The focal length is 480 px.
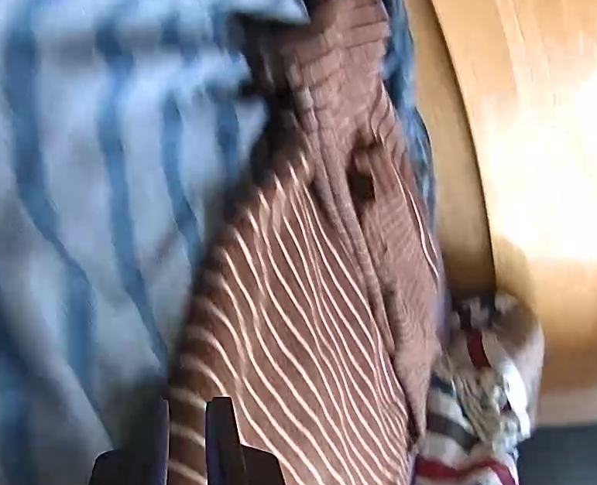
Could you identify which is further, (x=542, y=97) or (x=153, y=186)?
(x=542, y=97)

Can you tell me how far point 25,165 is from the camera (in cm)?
12.6

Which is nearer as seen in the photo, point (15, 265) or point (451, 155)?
point (15, 265)

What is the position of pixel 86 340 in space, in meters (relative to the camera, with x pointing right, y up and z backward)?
(-0.067, -0.031, -0.138)

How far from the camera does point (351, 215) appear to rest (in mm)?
355

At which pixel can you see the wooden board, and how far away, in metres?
(524, 13), 0.553 metres

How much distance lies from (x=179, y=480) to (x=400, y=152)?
0.40 m

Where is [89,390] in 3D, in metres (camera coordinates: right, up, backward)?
(-0.065, -0.047, -0.136)

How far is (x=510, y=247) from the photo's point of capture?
0.89 metres

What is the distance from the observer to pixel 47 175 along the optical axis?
132mm

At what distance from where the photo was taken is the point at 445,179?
0.81 meters

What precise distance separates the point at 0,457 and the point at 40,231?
71mm

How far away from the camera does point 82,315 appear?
0.454 feet

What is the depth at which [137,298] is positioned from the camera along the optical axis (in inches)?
6.39

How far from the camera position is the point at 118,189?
0.521 feet

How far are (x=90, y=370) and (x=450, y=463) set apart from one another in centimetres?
73.6

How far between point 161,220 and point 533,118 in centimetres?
68.9

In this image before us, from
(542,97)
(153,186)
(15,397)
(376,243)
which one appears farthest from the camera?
(542,97)
